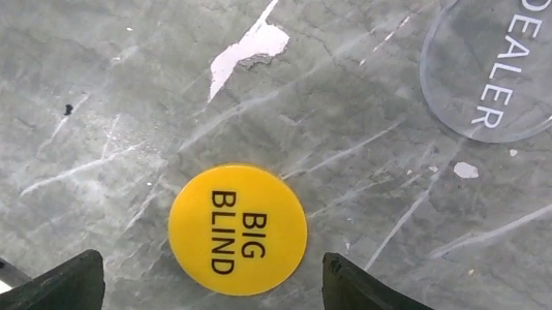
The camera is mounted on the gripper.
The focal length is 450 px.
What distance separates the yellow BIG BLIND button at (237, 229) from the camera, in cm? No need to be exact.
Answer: About 16 centimetres.
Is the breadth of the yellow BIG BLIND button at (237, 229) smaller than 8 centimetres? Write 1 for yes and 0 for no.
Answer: 1
